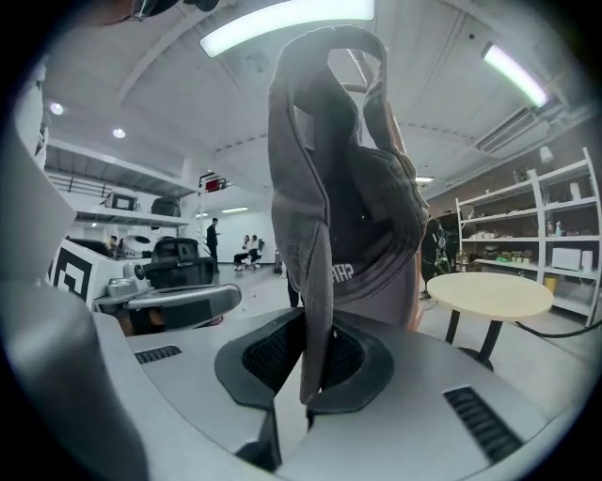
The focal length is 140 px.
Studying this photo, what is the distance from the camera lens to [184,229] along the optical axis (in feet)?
5.27

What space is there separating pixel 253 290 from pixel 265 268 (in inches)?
63.36

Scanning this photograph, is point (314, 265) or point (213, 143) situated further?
point (213, 143)

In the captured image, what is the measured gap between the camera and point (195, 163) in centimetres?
179.2

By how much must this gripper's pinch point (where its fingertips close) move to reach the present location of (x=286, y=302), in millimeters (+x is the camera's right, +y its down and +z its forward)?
(-374, 1150, 2421)

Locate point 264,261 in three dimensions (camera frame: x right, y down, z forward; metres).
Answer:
(-1.417, 0.762, 4.664)

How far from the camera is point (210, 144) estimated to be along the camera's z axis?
188.3 centimetres

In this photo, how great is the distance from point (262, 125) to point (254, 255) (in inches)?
145.42

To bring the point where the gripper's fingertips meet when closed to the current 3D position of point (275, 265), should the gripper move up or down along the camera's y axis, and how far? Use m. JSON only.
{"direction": "down", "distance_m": 0.823}

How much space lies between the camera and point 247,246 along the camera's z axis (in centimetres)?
445.5

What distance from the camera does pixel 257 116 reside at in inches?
59.82

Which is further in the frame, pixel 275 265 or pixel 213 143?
pixel 275 265

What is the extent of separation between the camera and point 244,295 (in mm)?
2788

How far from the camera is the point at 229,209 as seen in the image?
14.431 feet

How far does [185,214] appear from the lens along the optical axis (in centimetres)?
158.4

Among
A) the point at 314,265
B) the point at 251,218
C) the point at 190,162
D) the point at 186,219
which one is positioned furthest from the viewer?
the point at 251,218

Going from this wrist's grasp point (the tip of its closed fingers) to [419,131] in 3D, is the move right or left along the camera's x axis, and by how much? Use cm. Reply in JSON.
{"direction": "right", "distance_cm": 170.7}

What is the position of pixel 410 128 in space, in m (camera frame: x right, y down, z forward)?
(1.562, -1.674, 1.523)

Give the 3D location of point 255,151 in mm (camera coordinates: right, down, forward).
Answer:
(-848, -1448, 2059)

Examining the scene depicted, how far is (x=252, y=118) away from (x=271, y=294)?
3.19 metres

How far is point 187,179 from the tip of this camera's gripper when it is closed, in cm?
259.9

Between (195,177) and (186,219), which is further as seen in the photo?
(195,177)

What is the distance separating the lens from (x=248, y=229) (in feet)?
14.52

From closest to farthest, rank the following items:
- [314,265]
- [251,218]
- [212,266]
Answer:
[314,265] → [212,266] → [251,218]

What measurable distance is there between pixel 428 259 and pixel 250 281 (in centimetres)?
403.0

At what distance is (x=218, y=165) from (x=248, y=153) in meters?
0.78

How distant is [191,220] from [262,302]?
187.7 centimetres
